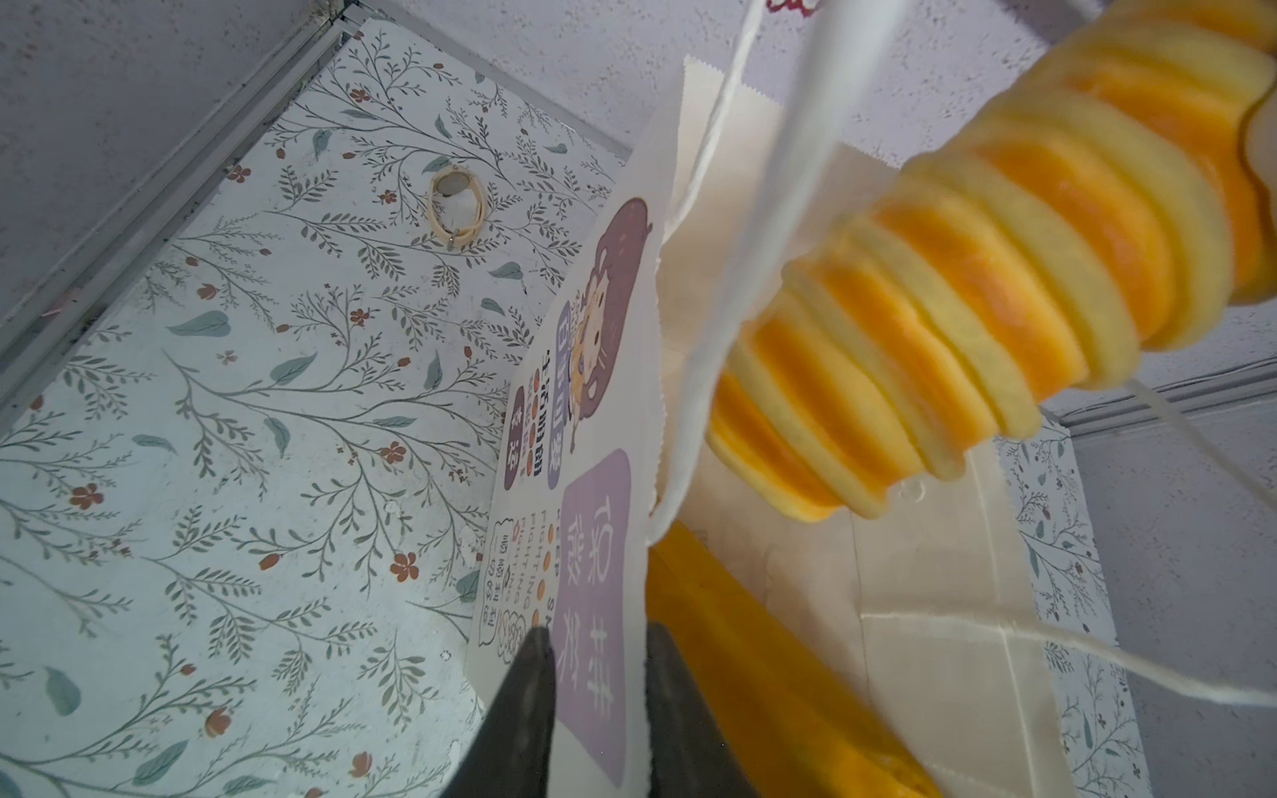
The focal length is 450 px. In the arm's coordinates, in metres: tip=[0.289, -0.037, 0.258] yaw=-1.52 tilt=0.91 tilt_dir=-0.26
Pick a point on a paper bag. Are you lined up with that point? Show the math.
Paper bag: pixel (595, 524)
Going straight down, the gripper lands at: (597, 653)
Offset right in the picture ≈ 0.001 m
Offset up in the picture ≈ 0.026 m
Picture right, in the arm's axes = (cos(yaw), sin(yaw)) = (cos(-1.52), sin(-1.52)) = (0.051, -0.999)
Picture up, in the arm's axes = (-sin(yaw), cos(yaw)) = (0.999, 0.051)
Move = offset right × picture right + offset up × picture up = 0.001 × (0.051, -0.999) + 0.026 × (0.999, 0.051) = (0.026, 0.000) m
Goal = tip + move = (0.289, -0.037) + (0.026, 0.000) = (0.315, -0.037) m
Distance to move = √(0.026² + 0.000²) = 0.026 m
Lined up (within 0.02 m)? 0.026 ≥ 0.02, so no
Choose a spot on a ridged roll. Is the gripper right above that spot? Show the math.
Ridged roll: pixel (967, 312)
Going straight down, the gripper lands at: (597, 653)
Offset right in the picture ≈ 0.081 m
Offset up in the picture ≈ 0.071 m
Picture right, in the arm's axes = (cos(yaw), sin(yaw)) = (cos(-1.52), sin(-1.52)) = (0.051, -0.999)
Picture up, in the arm's axes = (-sin(yaw), cos(yaw)) = (0.999, 0.051)
Move = offset right × picture right + offset up × picture up = 0.081 × (0.051, -0.999) + 0.071 × (0.999, 0.051) = (0.075, -0.077) m
Goal = tip + move = (0.289, -0.037) + (0.075, -0.077) = (0.364, -0.114) m
Distance to move = √(0.075² + (-0.077)²) = 0.107 m
Lined up (within 0.02 m)? 0.107 ≥ 0.02, so no
